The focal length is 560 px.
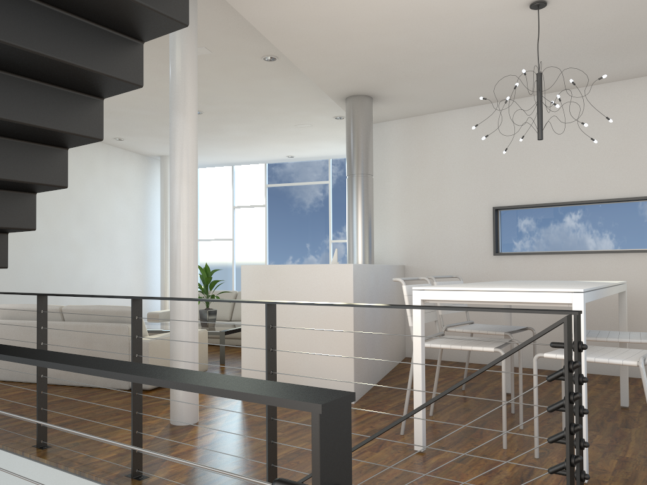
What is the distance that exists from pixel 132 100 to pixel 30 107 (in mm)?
3462

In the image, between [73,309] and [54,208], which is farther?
[54,208]

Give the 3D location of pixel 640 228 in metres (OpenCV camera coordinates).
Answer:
(2.36, -0.21, 4.17)

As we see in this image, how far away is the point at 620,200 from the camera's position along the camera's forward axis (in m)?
4.16

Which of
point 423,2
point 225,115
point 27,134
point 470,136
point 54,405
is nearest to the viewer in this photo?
point 27,134

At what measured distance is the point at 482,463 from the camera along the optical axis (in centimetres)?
232

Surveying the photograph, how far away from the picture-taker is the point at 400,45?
11.4 feet

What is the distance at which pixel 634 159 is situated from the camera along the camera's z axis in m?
4.12

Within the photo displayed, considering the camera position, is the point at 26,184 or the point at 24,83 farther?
the point at 26,184

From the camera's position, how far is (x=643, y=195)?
4.08 m

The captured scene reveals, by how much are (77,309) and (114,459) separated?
1.89 metres

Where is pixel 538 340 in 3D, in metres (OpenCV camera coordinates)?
(1.72, 0.67, 4.48)

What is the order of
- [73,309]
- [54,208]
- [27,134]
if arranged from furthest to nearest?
[54,208], [73,309], [27,134]

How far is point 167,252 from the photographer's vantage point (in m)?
7.74

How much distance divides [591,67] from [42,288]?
558cm

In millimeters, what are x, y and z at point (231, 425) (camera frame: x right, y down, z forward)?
(-480, 879, 2925)

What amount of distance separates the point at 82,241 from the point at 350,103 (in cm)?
387

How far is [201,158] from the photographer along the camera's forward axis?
800cm

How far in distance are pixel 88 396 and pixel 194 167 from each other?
1727 millimetres

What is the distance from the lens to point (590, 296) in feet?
7.29

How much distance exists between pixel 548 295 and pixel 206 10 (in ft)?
8.61

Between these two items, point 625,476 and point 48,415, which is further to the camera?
point 48,415

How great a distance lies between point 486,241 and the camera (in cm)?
473
